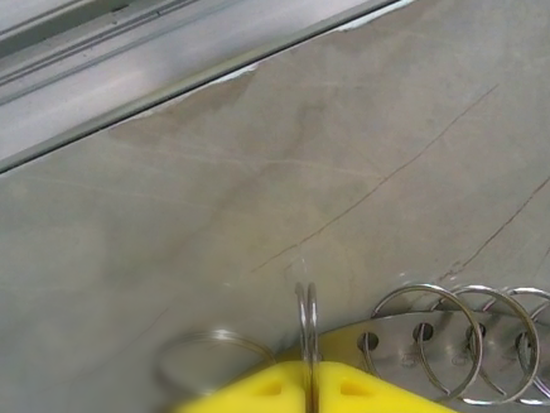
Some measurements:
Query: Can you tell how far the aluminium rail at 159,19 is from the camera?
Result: ~85 mm
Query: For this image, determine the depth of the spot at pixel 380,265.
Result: ~97 mm
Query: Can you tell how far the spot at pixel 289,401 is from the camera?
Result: ~75 mm
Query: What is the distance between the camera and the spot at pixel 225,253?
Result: ~95 mm
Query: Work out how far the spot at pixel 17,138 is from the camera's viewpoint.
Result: ~88 mm
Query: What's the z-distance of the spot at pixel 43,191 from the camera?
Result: ~90 mm
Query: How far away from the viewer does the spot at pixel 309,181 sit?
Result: ~92 mm
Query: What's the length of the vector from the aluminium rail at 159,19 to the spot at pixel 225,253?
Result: ~43 mm
